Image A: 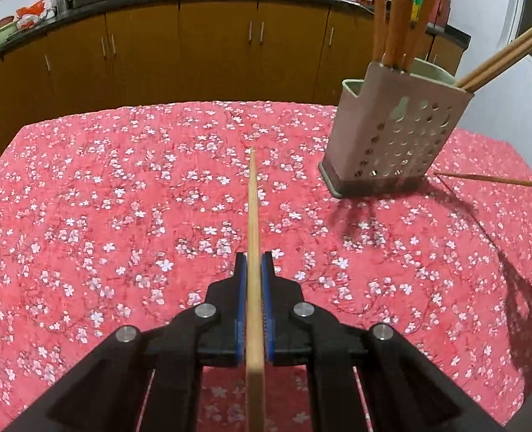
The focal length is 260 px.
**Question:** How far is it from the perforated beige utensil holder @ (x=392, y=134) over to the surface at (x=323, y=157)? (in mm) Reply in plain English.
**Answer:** Roughly 107 mm in a straight line.

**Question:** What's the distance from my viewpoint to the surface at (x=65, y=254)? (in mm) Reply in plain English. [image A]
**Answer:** 181 mm from the camera.

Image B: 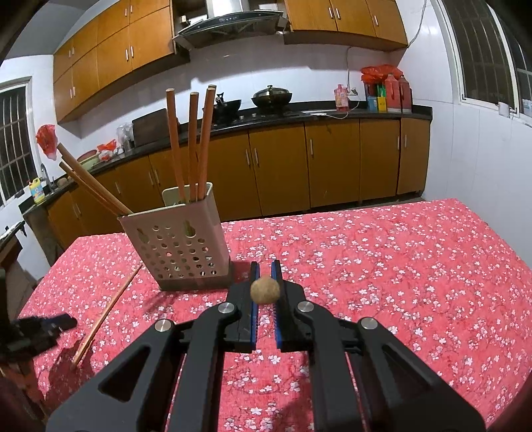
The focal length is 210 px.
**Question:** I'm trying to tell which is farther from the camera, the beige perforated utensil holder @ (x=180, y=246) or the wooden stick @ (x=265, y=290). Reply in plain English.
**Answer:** The more distant is the beige perforated utensil holder.

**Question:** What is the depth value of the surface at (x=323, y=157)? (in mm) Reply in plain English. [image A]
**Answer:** I'd say 299 mm.

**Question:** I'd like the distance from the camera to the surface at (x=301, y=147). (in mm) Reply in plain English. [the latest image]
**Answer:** 1342 mm from the camera.

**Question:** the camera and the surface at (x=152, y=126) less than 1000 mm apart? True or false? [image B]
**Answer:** False

